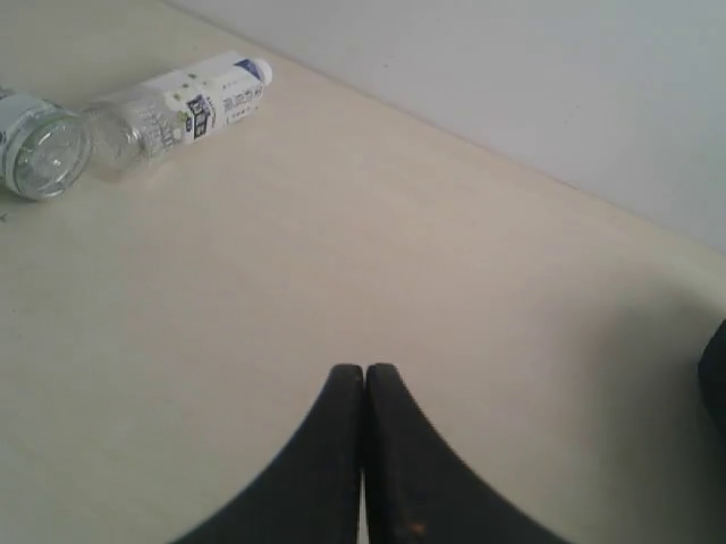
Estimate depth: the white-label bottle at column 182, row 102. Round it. approx. 46 cm
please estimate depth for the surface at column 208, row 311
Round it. approx. 40 cm
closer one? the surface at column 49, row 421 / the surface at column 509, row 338 the surface at column 49, row 421
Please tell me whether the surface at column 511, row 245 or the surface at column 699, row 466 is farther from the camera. the surface at column 511, row 245
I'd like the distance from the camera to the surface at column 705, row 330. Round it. approx. 57 cm
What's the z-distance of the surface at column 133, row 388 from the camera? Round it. approx. 35 cm
